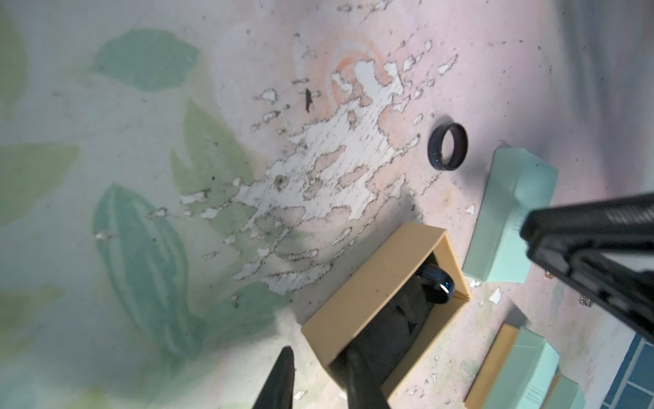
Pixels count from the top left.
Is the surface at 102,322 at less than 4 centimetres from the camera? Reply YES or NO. NO
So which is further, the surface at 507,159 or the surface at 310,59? the surface at 507,159
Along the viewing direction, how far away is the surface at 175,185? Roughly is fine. about 8 centimetres
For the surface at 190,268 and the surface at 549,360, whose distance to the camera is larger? the surface at 549,360
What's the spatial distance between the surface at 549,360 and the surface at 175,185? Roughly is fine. about 28 centimetres
